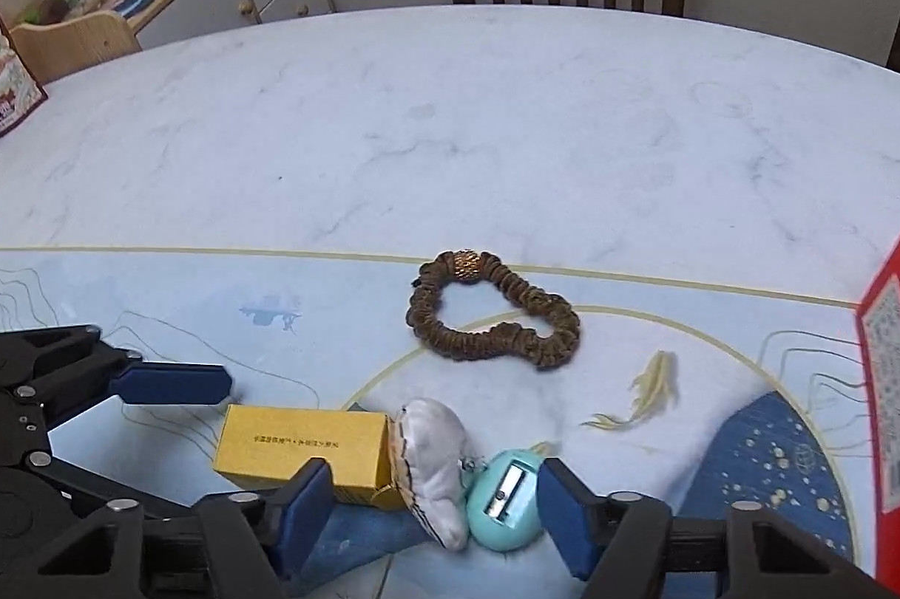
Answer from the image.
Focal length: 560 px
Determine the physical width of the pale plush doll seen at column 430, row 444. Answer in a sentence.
The width of the pale plush doll seen at column 430, row 444 is 2.5cm.
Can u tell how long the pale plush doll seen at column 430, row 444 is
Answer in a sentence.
The real-world length of the pale plush doll seen at column 430, row 444 comes to approximately 5.1cm.
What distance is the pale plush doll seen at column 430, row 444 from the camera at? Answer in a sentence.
From where the picture was taken, the pale plush doll seen at column 430, row 444 is about 18.2cm away.
